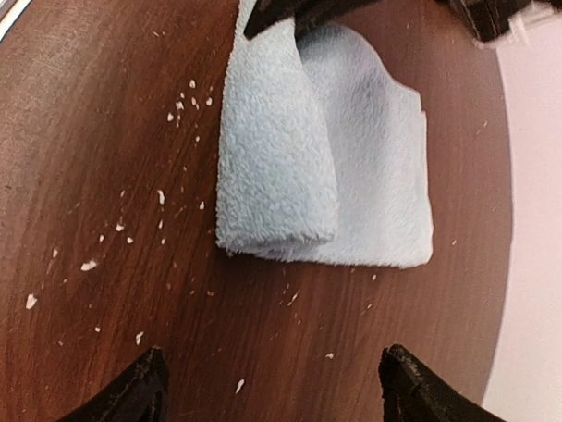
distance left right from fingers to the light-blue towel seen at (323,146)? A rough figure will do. right 0.02 metres
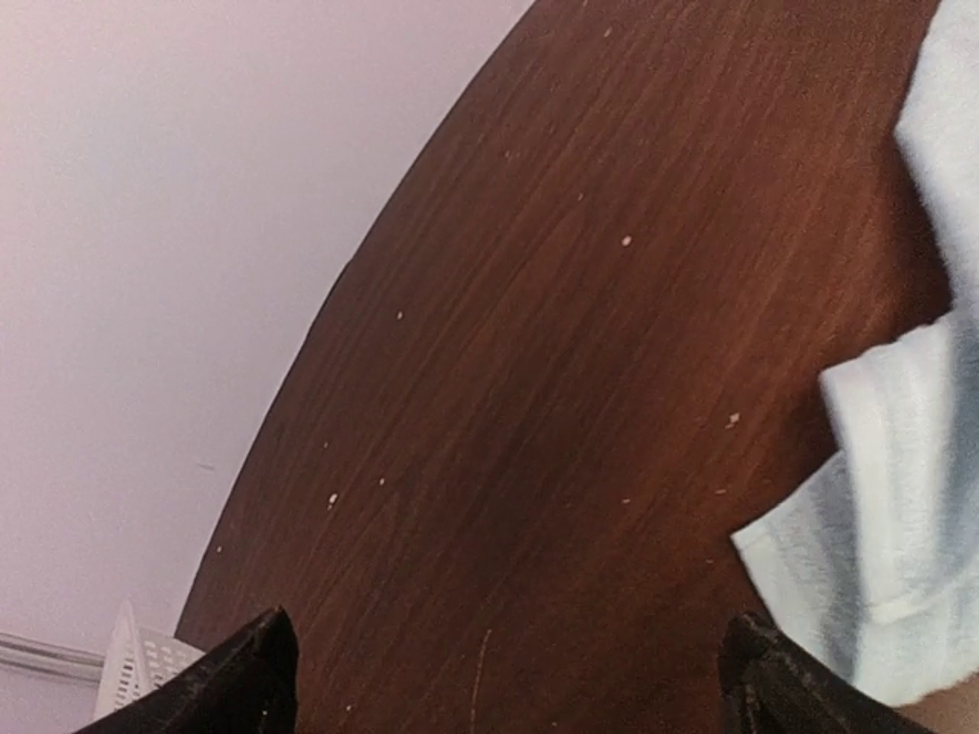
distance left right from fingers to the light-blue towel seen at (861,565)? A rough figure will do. right 0.10 metres
